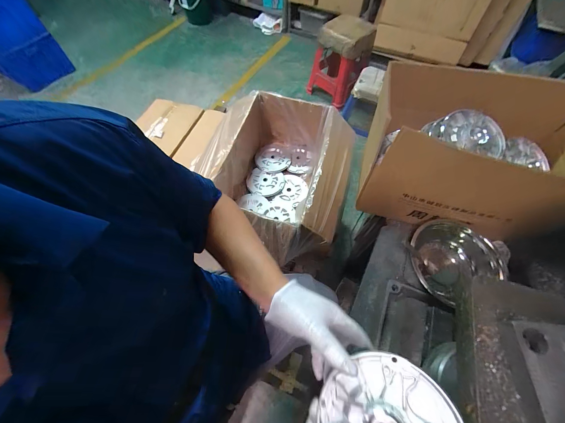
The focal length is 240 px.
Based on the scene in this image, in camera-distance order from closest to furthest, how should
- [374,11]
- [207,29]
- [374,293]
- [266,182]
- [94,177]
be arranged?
[94,177], [374,293], [266,182], [374,11], [207,29]

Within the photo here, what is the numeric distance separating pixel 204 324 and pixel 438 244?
24.23 inches

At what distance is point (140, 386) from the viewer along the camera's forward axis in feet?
0.743

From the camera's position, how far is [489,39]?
1.679 metres

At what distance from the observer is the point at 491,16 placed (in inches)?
62.23

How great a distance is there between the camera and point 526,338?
279mm

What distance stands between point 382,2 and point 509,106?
1.764m

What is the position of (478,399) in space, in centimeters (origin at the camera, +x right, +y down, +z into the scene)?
(22.0, 21.1, 26.9)

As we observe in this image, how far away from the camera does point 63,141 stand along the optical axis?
187 millimetres

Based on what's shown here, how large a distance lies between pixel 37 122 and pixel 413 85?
728 mm

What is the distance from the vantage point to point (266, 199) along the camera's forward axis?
2.722ft

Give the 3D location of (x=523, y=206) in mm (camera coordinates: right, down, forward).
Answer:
(522, -10, 519)

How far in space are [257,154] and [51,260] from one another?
0.830 m

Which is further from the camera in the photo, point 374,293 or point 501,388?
point 374,293

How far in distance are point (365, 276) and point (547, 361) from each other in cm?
41.2

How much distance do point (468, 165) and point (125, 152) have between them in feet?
1.948

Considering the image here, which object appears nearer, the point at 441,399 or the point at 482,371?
the point at 441,399

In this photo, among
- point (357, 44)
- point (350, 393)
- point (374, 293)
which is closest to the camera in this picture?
point (350, 393)

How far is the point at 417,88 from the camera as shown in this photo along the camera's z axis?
0.621 meters

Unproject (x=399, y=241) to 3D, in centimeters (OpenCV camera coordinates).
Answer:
(32.7, 8.5, 67.3)

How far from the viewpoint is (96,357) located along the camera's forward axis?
0.184 metres

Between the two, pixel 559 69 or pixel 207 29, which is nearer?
pixel 559 69

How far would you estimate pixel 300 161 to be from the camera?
3.018 ft
